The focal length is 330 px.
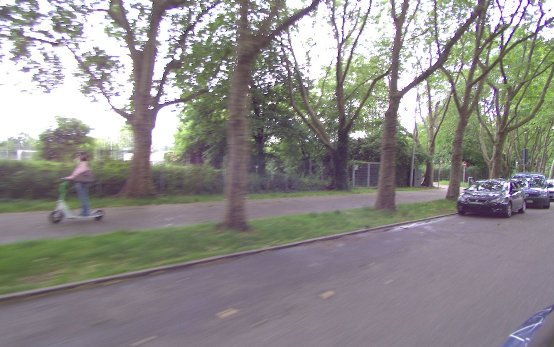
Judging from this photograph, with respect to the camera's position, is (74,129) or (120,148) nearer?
(120,148)

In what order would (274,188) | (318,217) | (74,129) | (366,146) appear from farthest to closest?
(366,146)
(74,129)
(274,188)
(318,217)

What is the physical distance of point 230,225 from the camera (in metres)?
7.85

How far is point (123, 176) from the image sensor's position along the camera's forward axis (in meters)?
13.9

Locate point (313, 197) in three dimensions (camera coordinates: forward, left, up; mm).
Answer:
(17227, -1919, -1208)

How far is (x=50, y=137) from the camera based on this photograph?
20.8 m

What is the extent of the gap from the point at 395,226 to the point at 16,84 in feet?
65.0

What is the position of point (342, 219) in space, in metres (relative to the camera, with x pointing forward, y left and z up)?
(10.26, -2.05, -1.38)

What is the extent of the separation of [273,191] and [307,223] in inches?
388

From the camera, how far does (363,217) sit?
11.0 m

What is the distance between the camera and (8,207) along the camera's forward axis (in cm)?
945

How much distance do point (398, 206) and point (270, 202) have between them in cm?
541

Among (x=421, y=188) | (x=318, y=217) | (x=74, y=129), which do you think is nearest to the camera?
(x=318, y=217)

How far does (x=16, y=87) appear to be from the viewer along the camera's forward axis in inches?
660

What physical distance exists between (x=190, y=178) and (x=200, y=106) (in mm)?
9267

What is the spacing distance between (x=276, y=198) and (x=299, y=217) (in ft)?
17.9

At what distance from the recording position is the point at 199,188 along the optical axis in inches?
648

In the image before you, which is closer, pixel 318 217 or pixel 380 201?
pixel 318 217

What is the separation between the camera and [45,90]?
1652cm

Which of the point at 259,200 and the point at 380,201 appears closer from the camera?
the point at 380,201

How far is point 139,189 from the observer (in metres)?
13.0

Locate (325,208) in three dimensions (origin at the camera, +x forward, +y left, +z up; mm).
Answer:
(13193, -1963, -1358)

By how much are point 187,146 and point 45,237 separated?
21285 millimetres
